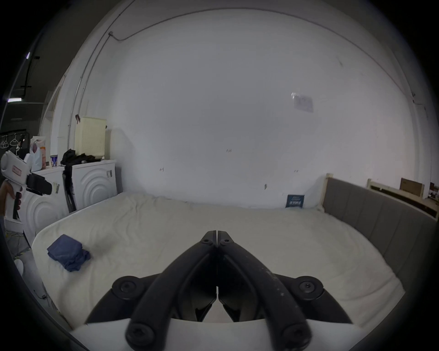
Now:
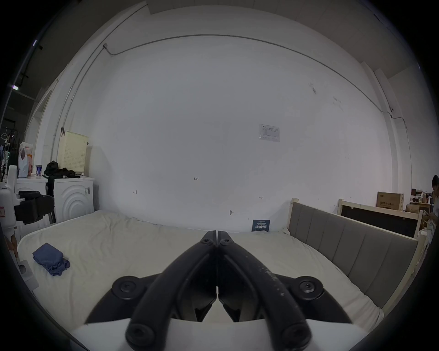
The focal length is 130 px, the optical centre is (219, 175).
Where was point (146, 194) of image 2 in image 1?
[174, 170]
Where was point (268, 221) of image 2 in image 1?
[303, 196]
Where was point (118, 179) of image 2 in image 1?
[142, 158]
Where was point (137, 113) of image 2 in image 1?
[157, 88]
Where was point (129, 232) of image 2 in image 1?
[158, 211]
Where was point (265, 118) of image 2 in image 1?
[296, 88]
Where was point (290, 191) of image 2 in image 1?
[324, 165]
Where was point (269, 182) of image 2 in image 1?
[305, 155]
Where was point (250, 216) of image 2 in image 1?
[284, 191]
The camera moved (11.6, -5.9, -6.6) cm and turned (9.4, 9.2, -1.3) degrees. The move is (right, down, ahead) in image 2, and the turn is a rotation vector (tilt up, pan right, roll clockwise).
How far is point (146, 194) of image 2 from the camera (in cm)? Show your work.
Match in image 1: (174, 170)
Lens distortion: too large to triangulate
Estimated depth ≈ 115.0 cm
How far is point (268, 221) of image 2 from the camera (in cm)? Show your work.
Match in image 1: (303, 196)
Lens distortion: too large to triangulate
Estimated depth ≈ 117.2 cm
